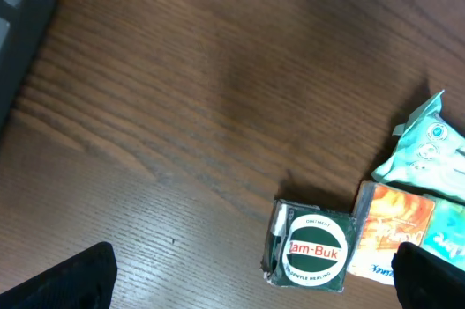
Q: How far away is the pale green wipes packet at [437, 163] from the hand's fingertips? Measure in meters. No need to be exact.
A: About 0.18 meters from the pale green wipes packet at [437, 163].
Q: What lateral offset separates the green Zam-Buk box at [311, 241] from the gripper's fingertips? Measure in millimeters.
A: Roughly 46 millimeters to the right for the green Zam-Buk box at [311, 241].
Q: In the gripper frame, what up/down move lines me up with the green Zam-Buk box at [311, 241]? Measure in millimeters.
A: The gripper's vertical error to the green Zam-Buk box at [311, 241], expressed in its own frame, is 78 millimeters down.
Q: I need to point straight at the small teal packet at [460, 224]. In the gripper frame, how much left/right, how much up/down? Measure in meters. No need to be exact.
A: The alignment correction needed for the small teal packet at [460, 224] in the end effector's frame is 0.16 meters to the right and 0.07 meters down.
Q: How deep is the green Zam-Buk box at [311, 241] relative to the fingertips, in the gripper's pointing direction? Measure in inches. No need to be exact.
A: 4 inches.
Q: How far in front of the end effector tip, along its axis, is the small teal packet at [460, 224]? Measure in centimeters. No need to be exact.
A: Close to 10 centimeters.
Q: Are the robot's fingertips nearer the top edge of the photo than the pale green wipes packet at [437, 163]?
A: No.
